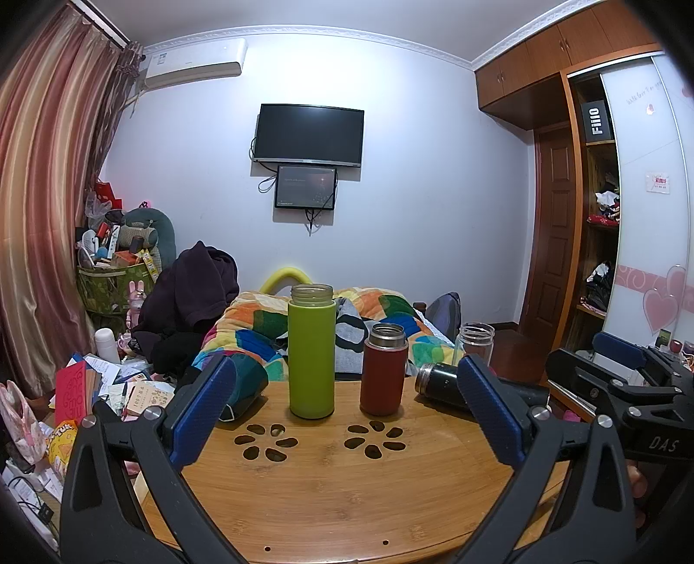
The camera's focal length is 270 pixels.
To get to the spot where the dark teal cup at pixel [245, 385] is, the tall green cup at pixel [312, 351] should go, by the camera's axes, 3.6 in left, 2.1 in down and 0.0 in back.
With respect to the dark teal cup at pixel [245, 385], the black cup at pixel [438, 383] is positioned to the right in the frame.
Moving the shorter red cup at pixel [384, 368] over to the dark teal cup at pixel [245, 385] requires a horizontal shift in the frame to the left.
